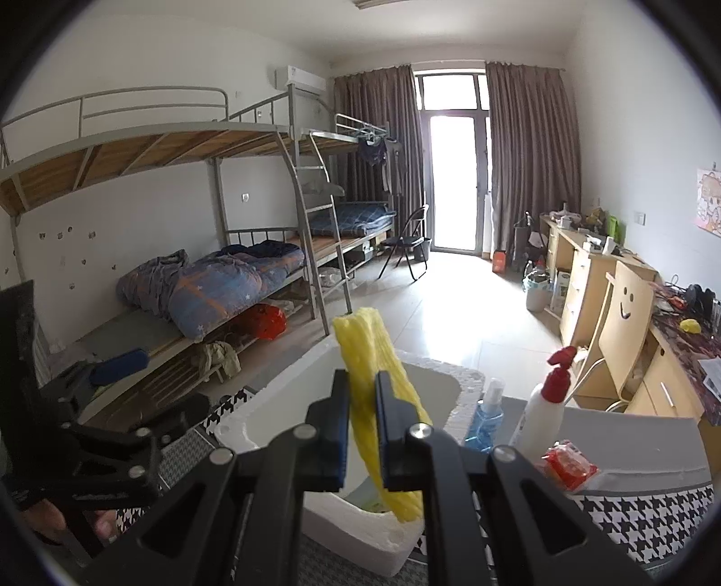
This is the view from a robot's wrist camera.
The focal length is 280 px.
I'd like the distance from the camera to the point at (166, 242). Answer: 177.0 centimeters
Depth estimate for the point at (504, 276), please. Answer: 279.7 centimeters
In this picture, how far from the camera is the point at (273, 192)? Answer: 274.1 centimeters
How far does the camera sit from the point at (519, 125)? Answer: 234.9 centimeters
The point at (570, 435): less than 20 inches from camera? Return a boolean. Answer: true
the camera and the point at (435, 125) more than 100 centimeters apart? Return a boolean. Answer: true
